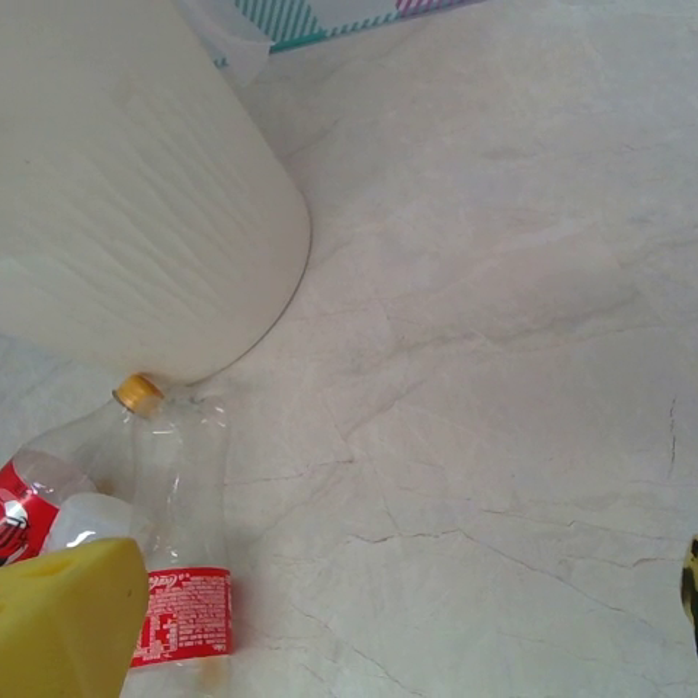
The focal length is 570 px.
If this photo were rotated 360 degrees, which side would the yellow cap at pixel (140, 396) be on, left or right? Left.
If the robot kept only the right half of the image, would the yellow cap at pixel (140, 396) still be visible? No.
